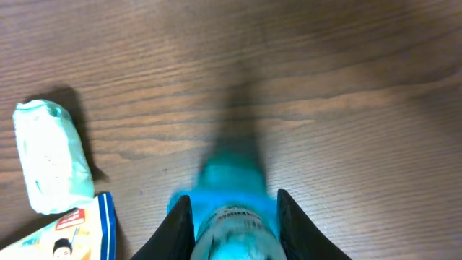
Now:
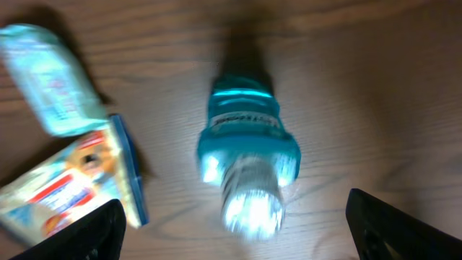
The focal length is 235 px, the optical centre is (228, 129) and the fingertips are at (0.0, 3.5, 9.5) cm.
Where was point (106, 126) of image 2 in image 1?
[90, 205]
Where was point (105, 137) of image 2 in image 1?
[87, 218]
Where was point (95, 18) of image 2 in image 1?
[107, 97]
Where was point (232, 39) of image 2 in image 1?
[232, 120]
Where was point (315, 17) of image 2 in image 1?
[317, 102]
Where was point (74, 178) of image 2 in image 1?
out of view
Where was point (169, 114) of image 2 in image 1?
[161, 195]
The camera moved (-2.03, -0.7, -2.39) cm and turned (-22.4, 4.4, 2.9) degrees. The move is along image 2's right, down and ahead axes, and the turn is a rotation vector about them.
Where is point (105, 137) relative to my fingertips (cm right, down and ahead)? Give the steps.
In image 1: (87, 218)
Lens distortion: small
With the camera's turn undone = (87, 218) rotated by (22.4, -4.4, -2.9) degrees = (75, 131)
Disparity in x = 75 − 105 = -30 px
Pixels from centre = 75 − 228 = -153 px
Depth = (focal length × move right − pixels from centre × move ahead) ÷ disparity = (235 × (-2.03) − (-153) × (-2.39)) ÷ (-30) = (-477.05 − 365.67) ÷ (-30) = -842.72 ÷ (-30) = 28.1 cm
Right of the camera = (x − centre x) × depth ÷ focal length = (105 − 228) × 28.1 ÷ 235 = -14.7 cm
Down from the camera = (y − centre y) × depth ÷ focal length = (137 − 129) × 28.1 ÷ 235 = 1.0 cm
From the fingertips = (right, down, depth) − fingertips = (-14.7, 1.0, 28.1) − (0.0, 3.5, 9.5) = (-14.7, -2.5, 18.6) cm
Between the fingers? no
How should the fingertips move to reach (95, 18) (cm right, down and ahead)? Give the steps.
In image 1: (107, 97)
Lens distortion: small
With the camera's turn undone = (107, 97) rotated by (22.4, -4.4, -2.9) degrees = (59, -3)
Disparity in x = 59 − 95 = -36 px
Pixels from centre = 59 − 228 = -169 px
Depth = (focal length × move right − pixels from centre × move ahead) ÷ disparity = (235 × (-2.03) − (-169) × (-2.39)) ÷ (-36) = (-477.05 − 403.91) ÷ (-36) = -880.96 ÷ (-36) = 24.5 cm
Right of the camera ≈ -14.1 cm
Down from the camera ≈ -11.7 cm
From the fingertips = (right, down, depth) − fingertips = (-14.1, -11.7, 24.5) − (0.0, 3.5, 9.5) = (-14.1, -15.2, 15.0) cm
Between the fingers? no
